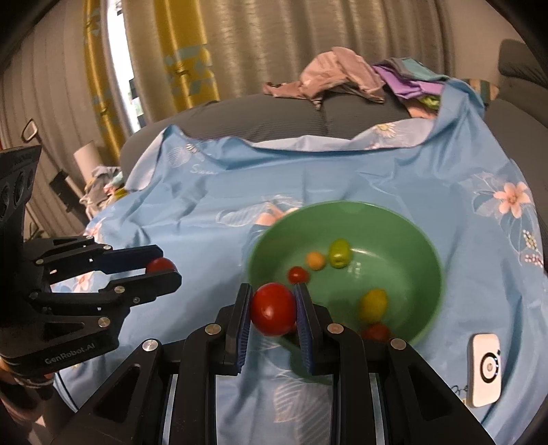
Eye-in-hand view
Quick one: depth of the spot at (232,396)?
a: 26.8 centimeters b: 15.5 centimeters c: 46.4 centimeters
Answer:
b
Please tell me the depth of the spot at (228,365) as seen from the camera.
a: 10.4 centimeters b: 6.5 centimeters
Answer:
b
In terms of distance from the camera, does the spot at (270,178) exceed the spot at (258,63)?
a: Yes b: No
Answer:
b
